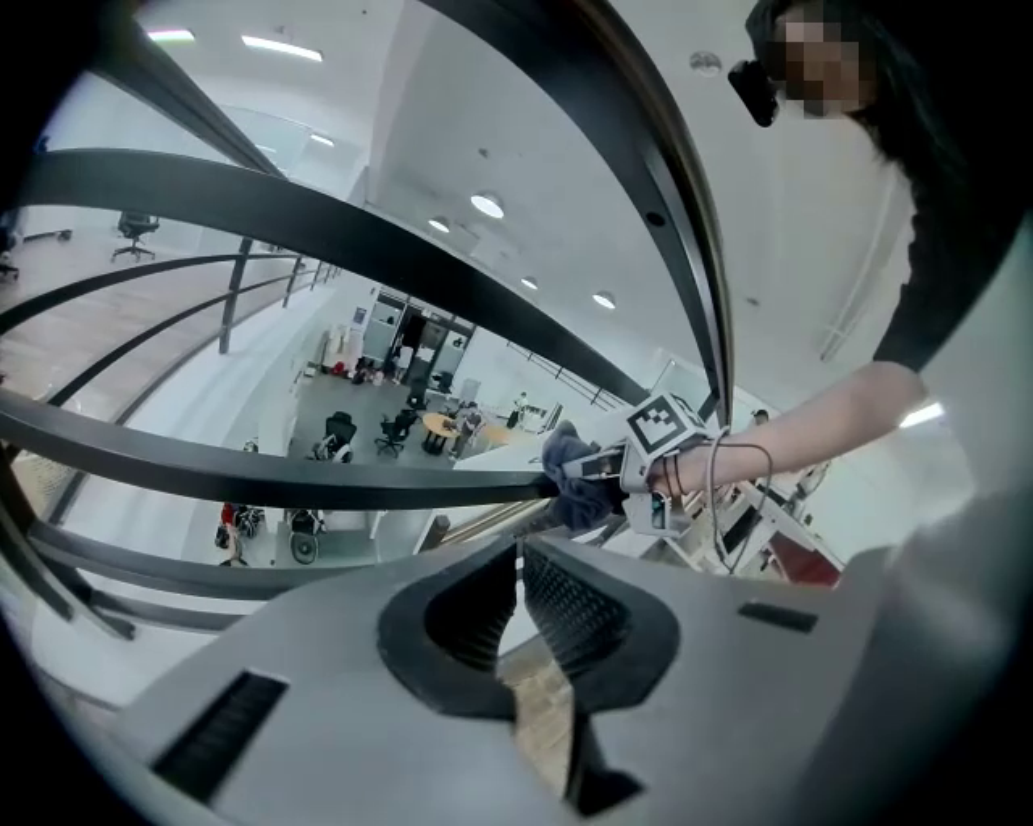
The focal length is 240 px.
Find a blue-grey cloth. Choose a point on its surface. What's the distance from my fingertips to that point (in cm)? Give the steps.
Where the fingertips would meet: at (537, 526), depth: about 11.0 cm
Blue-grey cloth: at (583, 505), depth: about 34.1 cm
Forward = object depth - fingertip depth = 34.1 - 11.0 = 23.1 cm
Right of the fingertips: about 8.4 cm
Down from the fingertips: about 8.2 cm
Total distance = sqrt(forward^2 + right^2 + down^2) = sqrt(23.1^2 + 8.4^2 + 8.2^2) = 25.9 cm
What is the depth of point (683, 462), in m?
0.26
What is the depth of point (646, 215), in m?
0.21
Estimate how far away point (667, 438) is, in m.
0.25
